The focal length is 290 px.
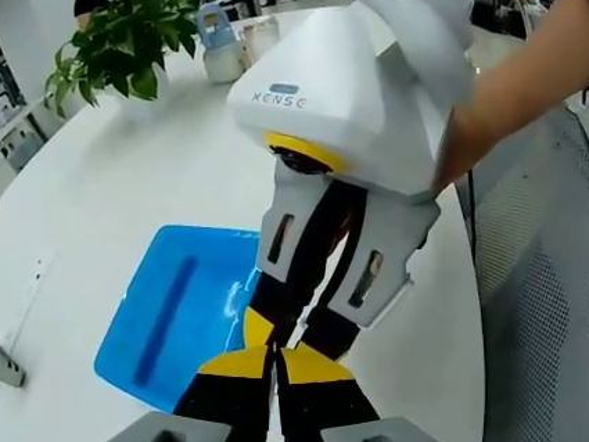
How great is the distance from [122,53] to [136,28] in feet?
0.193

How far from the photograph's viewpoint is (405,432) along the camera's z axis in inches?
1.97

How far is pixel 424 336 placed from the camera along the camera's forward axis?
0.739 ft

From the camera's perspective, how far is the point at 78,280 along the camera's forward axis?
0.326 m

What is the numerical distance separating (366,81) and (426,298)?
232mm

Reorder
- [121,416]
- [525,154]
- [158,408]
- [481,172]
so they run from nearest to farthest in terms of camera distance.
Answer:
[158,408]
[121,416]
[525,154]
[481,172]

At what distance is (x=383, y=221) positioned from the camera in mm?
126

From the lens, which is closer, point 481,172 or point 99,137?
point 481,172

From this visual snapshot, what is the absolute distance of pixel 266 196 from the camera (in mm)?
371

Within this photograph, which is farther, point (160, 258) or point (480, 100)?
point (160, 258)

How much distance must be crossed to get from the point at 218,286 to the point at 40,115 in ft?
12.002

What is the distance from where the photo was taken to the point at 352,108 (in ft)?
0.233

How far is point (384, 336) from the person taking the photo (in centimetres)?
23.4

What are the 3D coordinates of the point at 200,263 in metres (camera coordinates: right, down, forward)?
(-0.104, 0.049, 0.310)

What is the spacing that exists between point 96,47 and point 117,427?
642 mm

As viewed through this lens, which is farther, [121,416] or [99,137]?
[99,137]

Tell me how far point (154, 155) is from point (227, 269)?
320mm

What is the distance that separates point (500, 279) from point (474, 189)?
11.9 centimetres

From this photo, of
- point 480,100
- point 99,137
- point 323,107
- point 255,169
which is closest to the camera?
point 323,107

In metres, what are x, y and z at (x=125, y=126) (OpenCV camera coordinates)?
(-0.426, -0.234, 0.621)

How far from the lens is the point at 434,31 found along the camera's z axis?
0.198 ft

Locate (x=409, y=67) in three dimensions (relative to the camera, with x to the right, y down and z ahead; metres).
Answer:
(0.037, -0.047, 0.078)

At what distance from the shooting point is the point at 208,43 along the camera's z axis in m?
0.587
